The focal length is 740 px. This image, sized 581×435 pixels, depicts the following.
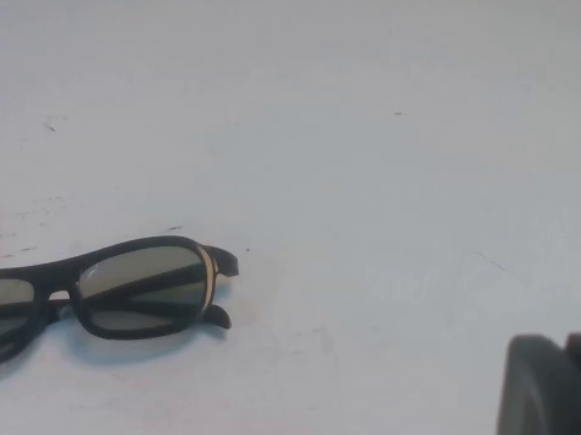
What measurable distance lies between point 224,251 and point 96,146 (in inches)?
5.97

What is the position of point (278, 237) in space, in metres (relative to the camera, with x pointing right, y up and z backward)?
(-0.006, -0.010, -0.392)

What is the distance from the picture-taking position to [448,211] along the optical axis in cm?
39.1

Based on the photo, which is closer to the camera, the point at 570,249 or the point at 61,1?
the point at 570,249

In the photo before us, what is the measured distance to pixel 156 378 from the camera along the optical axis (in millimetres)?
329

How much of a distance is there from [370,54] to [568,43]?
0.414 ft

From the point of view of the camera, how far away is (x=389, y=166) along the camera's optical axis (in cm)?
42.5

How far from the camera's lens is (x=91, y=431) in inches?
12.25

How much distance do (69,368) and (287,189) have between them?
15.5 centimetres

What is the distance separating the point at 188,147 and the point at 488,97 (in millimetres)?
186

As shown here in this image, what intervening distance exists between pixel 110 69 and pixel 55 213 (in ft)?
0.52

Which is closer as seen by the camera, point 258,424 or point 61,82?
point 258,424

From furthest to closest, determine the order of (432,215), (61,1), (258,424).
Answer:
(61,1), (432,215), (258,424)

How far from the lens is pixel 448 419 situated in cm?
29.7

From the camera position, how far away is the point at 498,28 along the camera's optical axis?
51.7 cm

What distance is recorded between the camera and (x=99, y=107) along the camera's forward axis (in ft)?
1.67

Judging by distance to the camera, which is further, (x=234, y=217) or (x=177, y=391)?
(x=234, y=217)

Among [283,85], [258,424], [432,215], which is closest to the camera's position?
[258,424]

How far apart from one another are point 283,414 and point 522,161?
7.95 inches

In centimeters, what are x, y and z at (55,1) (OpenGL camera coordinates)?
(-20.0, 18.4, -64.7)

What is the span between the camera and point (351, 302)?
1.154ft

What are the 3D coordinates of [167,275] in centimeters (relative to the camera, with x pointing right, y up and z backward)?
(-6.0, -2.8, -35.8)

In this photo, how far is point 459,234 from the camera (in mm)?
377
